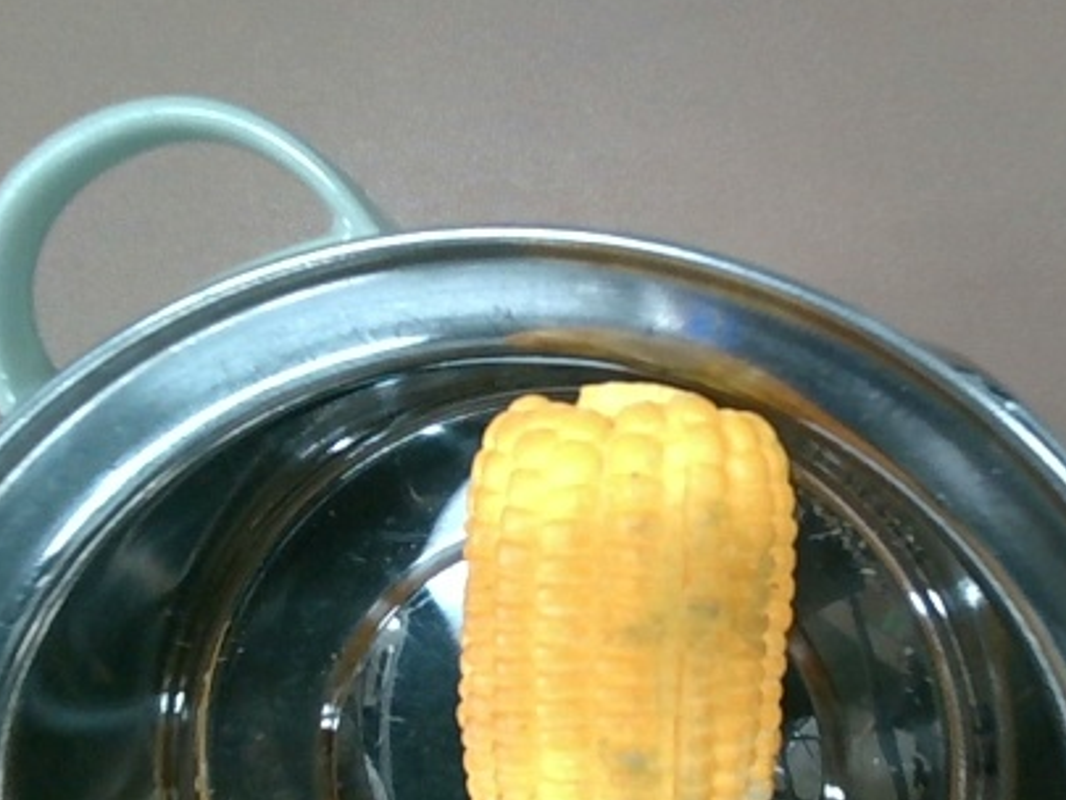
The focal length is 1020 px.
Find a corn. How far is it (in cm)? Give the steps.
Location: (630, 538)
Endpoints: (467, 765), (769, 778)
Apparent size = √((769 − 467)² + (778 − 765)²) = 302 px
Actual size ≈ 4.9 cm
Depth = focal length × actual size ÷ apparent size = 1020 × 4.9 ÷ 302 = 16.5 cm
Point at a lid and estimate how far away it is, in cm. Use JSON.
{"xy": [143, 685], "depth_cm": 21.4}
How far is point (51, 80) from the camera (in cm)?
28.3
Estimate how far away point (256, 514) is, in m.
0.21
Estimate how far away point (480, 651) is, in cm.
16.2
